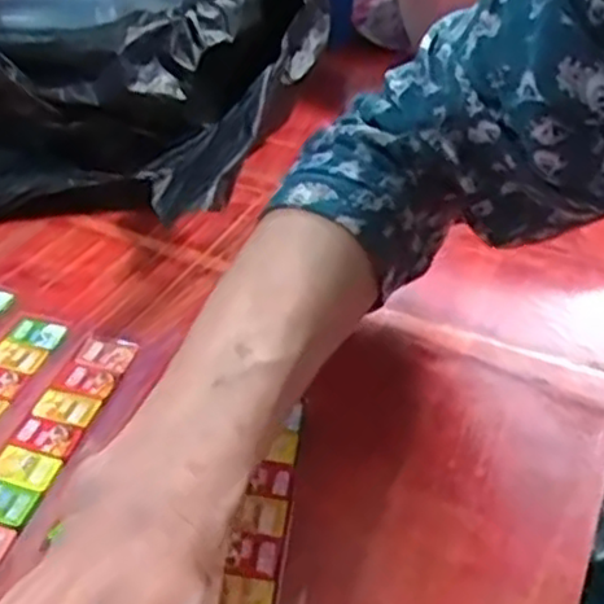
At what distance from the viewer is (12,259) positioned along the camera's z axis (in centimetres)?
43.4

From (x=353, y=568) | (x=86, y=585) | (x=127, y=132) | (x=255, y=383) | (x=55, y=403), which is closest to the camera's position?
(x=86, y=585)

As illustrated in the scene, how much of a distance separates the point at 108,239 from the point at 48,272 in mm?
43

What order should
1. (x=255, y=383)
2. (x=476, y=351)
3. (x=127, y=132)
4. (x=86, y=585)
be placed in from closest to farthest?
(x=86, y=585) → (x=255, y=383) → (x=476, y=351) → (x=127, y=132)

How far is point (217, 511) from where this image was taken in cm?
22.8

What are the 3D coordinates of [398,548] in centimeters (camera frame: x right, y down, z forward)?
(3.4, 8.8, 30.8)

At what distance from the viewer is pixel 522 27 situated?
0.286 m

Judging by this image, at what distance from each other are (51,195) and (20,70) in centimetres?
7.5

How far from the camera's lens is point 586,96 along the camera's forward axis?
0.909 ft

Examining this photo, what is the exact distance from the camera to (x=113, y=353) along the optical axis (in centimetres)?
36.9

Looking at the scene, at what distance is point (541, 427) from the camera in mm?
358

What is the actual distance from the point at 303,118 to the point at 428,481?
0.326m

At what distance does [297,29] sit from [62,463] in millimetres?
292

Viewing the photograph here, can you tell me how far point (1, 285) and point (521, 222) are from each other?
255 mm

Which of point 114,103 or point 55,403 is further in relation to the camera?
point 114,103

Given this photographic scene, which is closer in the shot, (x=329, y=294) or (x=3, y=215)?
(x=329, y=294)

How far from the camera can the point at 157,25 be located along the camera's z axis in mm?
426

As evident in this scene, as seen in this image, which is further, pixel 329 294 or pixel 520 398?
pixel 520 398

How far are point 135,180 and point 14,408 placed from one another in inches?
6.61

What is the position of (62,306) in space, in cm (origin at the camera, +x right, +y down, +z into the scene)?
(-12.0, 0.2, 40.5)

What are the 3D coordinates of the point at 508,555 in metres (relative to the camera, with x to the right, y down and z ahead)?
(0.073, 0.090, 0.310)

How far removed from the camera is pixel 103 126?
428mm

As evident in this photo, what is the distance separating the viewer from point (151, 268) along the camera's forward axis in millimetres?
436
